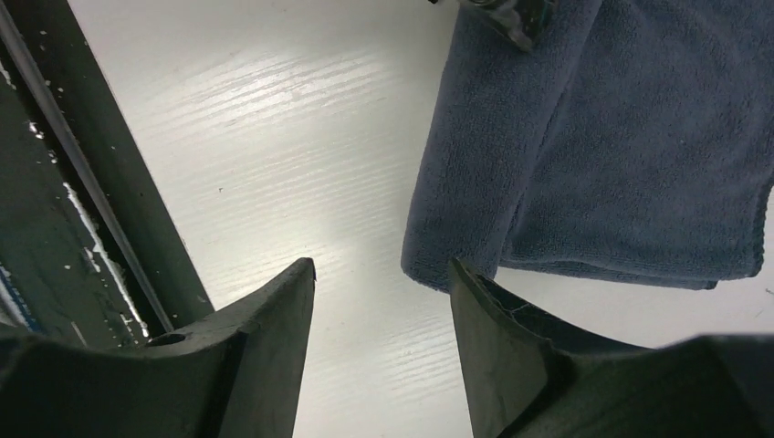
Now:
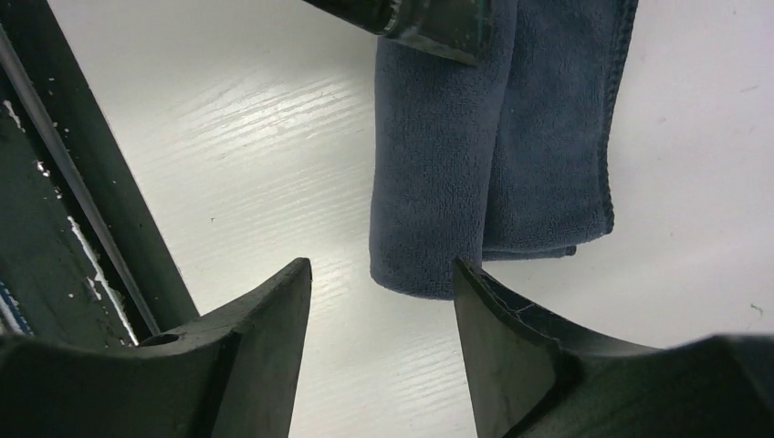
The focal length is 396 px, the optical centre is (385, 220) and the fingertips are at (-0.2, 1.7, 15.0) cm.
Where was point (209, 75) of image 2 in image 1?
[222, 34]
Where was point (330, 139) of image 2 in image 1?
[349, 107]
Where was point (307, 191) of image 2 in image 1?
[322, 162]
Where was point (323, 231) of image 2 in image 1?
[338, 205]
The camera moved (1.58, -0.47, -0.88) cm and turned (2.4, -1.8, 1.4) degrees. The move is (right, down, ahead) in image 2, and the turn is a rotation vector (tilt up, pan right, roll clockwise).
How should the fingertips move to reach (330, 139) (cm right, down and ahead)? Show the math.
In image 1: (349, 107)
Lens distortion: small
With the camera's turn undone = (349, 107) rotated by (-2.4, 1.8, -1.4) degrees = (359, 126)
Disparity in x = 359 − 330 = 29 px
Pixels from centre = 359 − 385 = -26 px
Depth = (focal length × move right − pixels from centre × move ahead) / disparity = (396 × 1.58 − (-26) × (-0.88)) / 29 = (625.68 − 22.88) / 29 = 602.8 / 29 = 20.8 cm
Right of the camera = (x − centre x) × depth / focal length = (330 − 385) × 20.8 / 396 = -2.9 cm
Down from the camera = (y − centre y) × depth / focal length = (139 − 220) × 20.8 / 396 = -4.3 cm
Offset = (right, down, depth) − fingertips = (-2.9, -4.3, 20.8) − (-0.2, 1.7, 15.0) = (-2.7, -6.0, 5.8) cm
Between the fingers? no
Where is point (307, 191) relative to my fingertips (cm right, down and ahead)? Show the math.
In image 1: (322, 162)
Lens distortion: small
With the camera's turn undone = (322, 162) rotated by (-2.4, 1.8, -1.4) degrees = (334, 180)
Disparity in x = 334 − 307 = 27 px
Pixels from centre = 334 − 385 = -51 px
Depth = (focal length × move right − pixels from centre × move ahead) / disparity = (396 × 1.58 − (-51) × (-0.88)) / 27 = (625.68 − 44.88) / 27 = 580.8 / 27 = 21.5 cm
Right of the camera = (x − centre x) × depth / focal length = (307 − 385) × 21.5 / 396 = -4.2 cm
Down from the camera = (y − centre y) × depth / focal length = (191 − 220) × 21.5 / 396 = -1.6 cm
Offset = (right, down, depth) − fingertips = (-4.2, -1.6, 21.5) − (-0.2, 1.7, 15.0) = (-4.0, -3.3, 6.5) cm
Between the fingers? no
